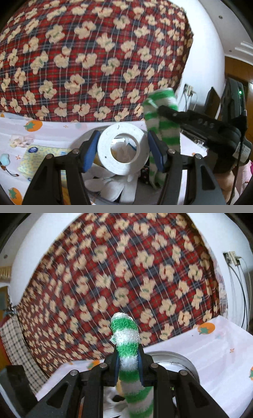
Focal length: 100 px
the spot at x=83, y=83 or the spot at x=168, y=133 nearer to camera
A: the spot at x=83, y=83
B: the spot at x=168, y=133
B
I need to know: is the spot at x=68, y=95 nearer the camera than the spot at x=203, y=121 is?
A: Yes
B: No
B
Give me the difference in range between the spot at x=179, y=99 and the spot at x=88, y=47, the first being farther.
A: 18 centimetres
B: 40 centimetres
B
